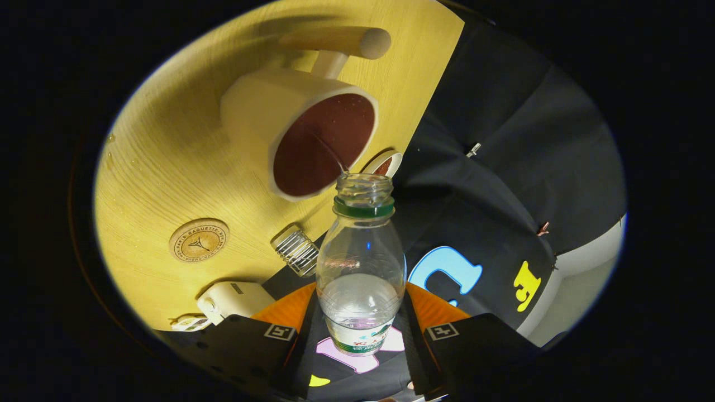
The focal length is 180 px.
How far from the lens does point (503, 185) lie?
0.79 metres

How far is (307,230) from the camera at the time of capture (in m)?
0.46

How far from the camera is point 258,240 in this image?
301 millimetres

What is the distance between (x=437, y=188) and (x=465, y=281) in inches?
19.13

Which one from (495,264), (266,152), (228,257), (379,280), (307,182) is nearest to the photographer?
(266,152)

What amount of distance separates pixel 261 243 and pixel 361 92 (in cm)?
34.7

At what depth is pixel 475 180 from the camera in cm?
82.6

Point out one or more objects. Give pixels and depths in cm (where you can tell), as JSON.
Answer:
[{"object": "small ribbed glass", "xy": [296, 252]}, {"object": "bottle", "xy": [360, 268], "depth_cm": 9.3}, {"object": "cup", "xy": [301, 134]}, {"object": "pale wooden counter", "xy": [167, 167]}, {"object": "round wooden coaster", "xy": [199, 240]}]

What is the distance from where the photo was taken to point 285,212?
12.45 inches

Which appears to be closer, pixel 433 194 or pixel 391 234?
pixel 391 234

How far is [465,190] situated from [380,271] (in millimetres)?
892

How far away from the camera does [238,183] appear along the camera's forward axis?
18.0 centimetres

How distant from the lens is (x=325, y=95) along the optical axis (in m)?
0.06

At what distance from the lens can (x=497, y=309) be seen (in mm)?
560

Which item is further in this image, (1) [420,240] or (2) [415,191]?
(2) [415,191]

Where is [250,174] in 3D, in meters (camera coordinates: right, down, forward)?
(-0.134, -0.047, 0.187)

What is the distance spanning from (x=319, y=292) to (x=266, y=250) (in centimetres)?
31.6

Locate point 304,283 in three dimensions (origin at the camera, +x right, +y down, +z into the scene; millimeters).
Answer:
(-198, 295, 559)
